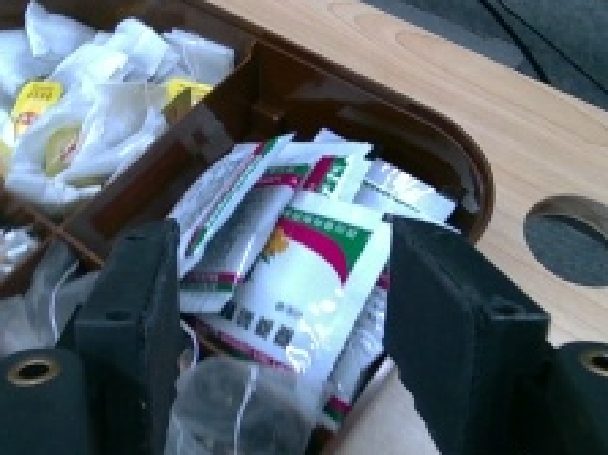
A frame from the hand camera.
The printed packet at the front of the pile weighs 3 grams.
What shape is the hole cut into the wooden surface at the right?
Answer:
Round
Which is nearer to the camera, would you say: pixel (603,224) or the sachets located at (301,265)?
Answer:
the sachets located at (301,265)
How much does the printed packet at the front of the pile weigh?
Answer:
3 grams
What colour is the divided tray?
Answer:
Dark brown
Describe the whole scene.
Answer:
A divided tray sits on a light wood-grain surface, with printed packets in one compartment and white pouches with yellow tags in another. Two black gripper fingers reach in from the bottom of the view, on either side of the packets.
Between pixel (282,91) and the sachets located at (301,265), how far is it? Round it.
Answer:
10 centimeters
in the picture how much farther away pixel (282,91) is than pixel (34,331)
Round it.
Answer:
9 centimeters
